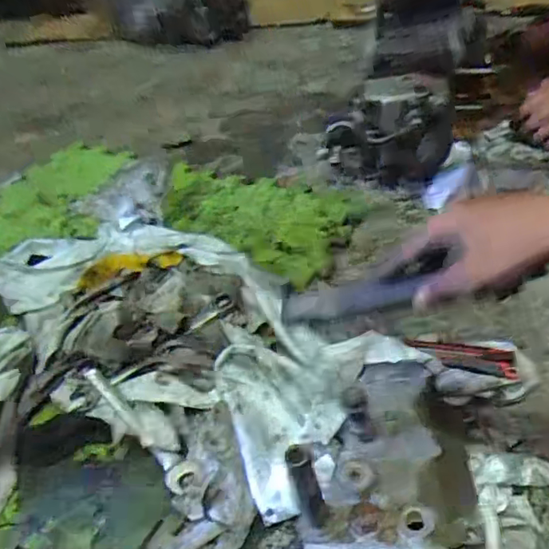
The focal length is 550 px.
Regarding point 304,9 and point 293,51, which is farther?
point 304,9

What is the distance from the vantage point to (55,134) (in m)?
1.074

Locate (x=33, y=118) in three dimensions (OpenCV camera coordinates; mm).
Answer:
(-469, -304, 1066)

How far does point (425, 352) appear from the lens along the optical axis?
57.9 cm

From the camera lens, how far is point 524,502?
0.471 m

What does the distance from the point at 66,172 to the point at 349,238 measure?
49.8 centimetres

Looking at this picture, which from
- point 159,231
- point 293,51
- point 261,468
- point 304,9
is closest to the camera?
point 261,468

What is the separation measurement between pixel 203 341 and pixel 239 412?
10.4 cm

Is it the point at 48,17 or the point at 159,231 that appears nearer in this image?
the point at 159,231

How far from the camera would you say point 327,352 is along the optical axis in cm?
59.9

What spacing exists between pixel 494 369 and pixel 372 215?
28.5 centimetres

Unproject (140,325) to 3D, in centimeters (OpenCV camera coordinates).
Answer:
(-14.9, 5.7, 60.9)

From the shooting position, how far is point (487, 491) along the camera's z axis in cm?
44.9

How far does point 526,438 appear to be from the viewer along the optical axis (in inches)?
20.42

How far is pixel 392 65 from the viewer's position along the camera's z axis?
835mm

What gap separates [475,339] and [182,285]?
1.122ft

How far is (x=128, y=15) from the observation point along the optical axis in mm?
1293

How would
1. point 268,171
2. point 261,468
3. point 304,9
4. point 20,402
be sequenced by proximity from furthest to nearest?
point 304,9 > point 268,171 > point 20,402 > point 261,468

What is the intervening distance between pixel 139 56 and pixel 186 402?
93.2cm

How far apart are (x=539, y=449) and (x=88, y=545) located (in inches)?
16.66

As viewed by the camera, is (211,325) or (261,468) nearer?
(261,468)

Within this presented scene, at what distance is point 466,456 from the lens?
499 mm

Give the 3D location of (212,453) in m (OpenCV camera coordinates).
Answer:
(-0.060, 0.173, 0.529)
